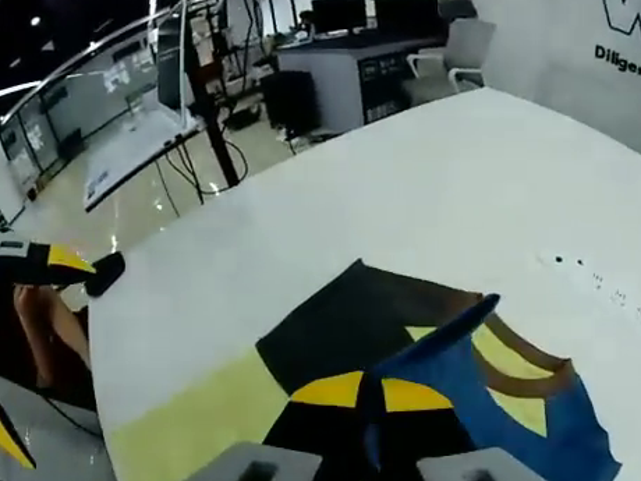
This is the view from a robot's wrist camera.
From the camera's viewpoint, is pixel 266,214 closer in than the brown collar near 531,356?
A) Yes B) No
B
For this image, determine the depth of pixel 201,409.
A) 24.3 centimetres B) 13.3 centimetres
A
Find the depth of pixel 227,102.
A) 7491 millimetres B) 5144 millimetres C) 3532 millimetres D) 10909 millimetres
C
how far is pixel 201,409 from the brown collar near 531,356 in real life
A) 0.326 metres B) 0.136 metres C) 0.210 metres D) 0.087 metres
A
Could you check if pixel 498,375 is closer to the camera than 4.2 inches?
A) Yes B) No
B
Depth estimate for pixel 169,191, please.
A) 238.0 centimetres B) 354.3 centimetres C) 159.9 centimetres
A
